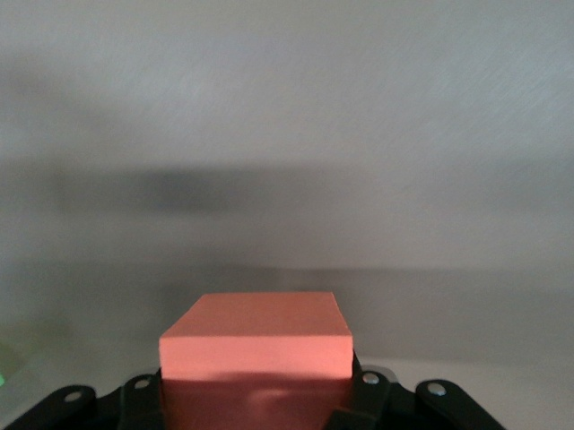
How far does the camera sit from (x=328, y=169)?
20.6cm

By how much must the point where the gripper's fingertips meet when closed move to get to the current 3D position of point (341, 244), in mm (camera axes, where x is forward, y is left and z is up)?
(51, -43, 43)

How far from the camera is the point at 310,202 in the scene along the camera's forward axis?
0.213 m

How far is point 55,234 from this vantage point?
25.4cm

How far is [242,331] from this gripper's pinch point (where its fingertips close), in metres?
0.059

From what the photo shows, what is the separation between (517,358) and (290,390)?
0.584 ft

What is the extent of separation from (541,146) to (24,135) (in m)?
0.325

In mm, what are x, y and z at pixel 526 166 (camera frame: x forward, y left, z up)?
(186, -129, 27)

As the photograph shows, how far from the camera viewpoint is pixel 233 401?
4.13 inches

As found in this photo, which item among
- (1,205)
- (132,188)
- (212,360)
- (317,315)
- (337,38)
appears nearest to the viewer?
(212,360)

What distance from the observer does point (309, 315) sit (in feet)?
0.420

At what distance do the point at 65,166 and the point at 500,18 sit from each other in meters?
0.279

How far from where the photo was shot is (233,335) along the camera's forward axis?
10.6 centimetres

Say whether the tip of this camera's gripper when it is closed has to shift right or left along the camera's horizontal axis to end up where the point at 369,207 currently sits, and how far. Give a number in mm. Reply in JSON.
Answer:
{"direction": "right", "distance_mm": 58}

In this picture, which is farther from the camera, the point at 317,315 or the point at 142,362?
the point at 142,362

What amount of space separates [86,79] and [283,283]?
0.184 m

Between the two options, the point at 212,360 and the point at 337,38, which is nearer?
the point at 212,360

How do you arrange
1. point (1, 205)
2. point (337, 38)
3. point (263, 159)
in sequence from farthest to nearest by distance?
point (1, 205)
point (263, 159)
point (337, 38)

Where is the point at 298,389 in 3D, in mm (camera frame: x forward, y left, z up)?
(105, -3, -53)

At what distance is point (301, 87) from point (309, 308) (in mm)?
126

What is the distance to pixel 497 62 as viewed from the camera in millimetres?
178

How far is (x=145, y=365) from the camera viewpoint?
26.6cm

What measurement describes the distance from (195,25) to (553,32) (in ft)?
0.623

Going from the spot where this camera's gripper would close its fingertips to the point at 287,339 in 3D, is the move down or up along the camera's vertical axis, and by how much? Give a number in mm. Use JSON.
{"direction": "up", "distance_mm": 22}

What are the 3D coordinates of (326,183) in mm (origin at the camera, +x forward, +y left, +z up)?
(208, -23, 20)

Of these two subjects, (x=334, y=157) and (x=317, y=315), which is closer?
(x=317, y=315)

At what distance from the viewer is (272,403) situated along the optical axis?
0.343 feet
